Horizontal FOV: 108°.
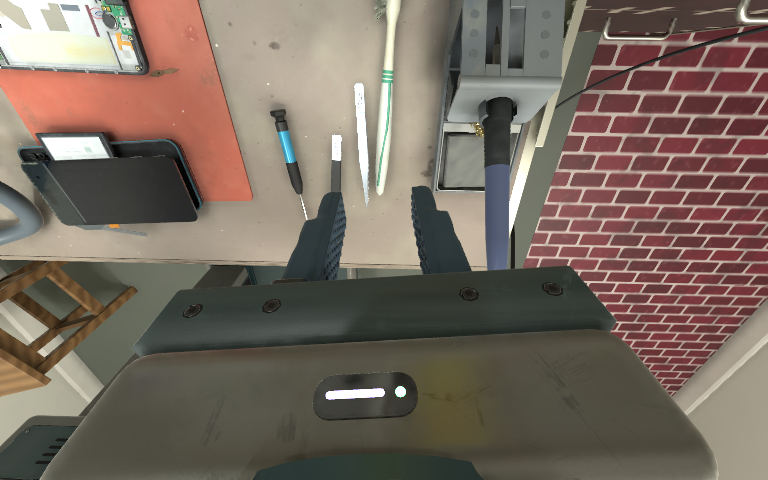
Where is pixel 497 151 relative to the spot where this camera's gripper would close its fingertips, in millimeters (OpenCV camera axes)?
(84, -42, 37)

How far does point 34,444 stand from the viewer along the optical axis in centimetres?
35.7

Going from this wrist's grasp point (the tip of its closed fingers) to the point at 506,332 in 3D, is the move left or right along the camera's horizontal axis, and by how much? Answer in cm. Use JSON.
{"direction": "right", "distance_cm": 3.1}

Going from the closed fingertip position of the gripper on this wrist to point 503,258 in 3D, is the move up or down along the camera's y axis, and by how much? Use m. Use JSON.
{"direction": "down", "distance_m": 0.033}

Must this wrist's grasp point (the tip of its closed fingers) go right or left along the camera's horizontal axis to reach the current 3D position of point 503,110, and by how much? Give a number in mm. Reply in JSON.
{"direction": "right", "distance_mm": 88}

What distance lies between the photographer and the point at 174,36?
238 millimetres

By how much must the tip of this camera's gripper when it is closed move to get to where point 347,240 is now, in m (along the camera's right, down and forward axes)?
(-0.041, 0.021, 0.180)

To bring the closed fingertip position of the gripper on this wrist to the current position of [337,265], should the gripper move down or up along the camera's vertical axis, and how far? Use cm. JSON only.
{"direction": "down", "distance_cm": 3.2}

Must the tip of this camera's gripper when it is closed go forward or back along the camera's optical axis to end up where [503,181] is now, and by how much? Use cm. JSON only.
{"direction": "forward", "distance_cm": 3.6}

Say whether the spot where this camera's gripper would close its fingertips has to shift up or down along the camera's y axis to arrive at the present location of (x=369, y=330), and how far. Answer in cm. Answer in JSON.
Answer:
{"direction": "down", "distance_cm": 4.1}

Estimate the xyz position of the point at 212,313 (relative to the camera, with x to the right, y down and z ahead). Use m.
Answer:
(-0.044, 0.019, 0.072)

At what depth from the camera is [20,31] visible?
0.773 feet

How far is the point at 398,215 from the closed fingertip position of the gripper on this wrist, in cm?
16.3

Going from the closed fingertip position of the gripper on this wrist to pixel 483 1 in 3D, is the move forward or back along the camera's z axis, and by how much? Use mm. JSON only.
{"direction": "forward", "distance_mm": 23}

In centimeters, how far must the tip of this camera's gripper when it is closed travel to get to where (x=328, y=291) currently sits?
9.4

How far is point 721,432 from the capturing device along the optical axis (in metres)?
1.455

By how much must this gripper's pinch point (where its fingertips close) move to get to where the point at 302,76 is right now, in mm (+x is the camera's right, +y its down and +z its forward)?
(-69, -126, 91)

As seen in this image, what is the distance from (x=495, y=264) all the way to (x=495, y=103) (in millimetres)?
114
